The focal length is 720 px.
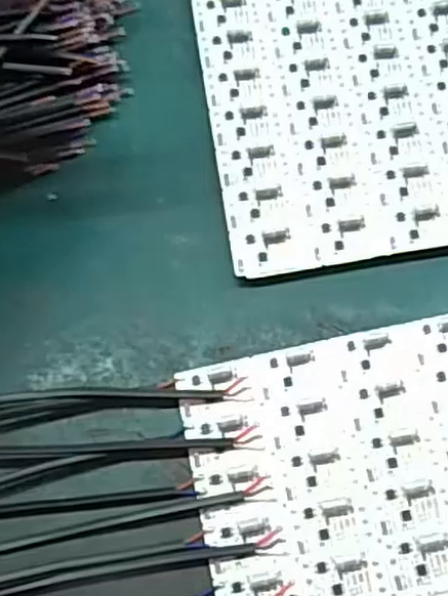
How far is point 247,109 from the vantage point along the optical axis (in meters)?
0.409

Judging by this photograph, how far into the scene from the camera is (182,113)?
1.384 ft

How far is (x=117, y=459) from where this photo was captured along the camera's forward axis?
1.143 ft

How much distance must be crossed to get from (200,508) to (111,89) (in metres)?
0.244

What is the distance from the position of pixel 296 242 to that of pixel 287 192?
30 millimetres

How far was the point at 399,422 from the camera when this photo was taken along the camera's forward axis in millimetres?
342

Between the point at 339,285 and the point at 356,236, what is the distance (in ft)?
0.090

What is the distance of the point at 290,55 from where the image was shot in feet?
1.391

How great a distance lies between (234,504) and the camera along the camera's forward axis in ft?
1.095

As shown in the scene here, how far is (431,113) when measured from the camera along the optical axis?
403 mm

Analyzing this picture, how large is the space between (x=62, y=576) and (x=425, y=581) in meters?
0.169

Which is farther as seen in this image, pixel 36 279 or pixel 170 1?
pixel 170 1

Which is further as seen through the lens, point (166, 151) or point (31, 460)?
point (166, 151)

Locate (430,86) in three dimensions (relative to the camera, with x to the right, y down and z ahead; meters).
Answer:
(0.117, -0.119, 0.410)

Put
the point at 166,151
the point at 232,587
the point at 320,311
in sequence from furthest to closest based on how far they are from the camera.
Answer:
1. the point at 166,151
2. the point at 320,311
3. the point at 232,587

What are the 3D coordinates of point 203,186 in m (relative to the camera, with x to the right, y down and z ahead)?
(-0.010, -0.060, 0.403)

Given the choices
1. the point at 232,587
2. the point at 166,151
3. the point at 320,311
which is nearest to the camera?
the point at 232,587

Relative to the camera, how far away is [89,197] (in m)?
0.412

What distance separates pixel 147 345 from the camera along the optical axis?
14.63 inches

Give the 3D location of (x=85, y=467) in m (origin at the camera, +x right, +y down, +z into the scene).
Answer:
(-0.067, 0.083, 0.347)

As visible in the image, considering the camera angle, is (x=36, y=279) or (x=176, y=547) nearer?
(x=176, y=547)

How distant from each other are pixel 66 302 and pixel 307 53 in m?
0.197

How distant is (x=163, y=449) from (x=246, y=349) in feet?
0.215
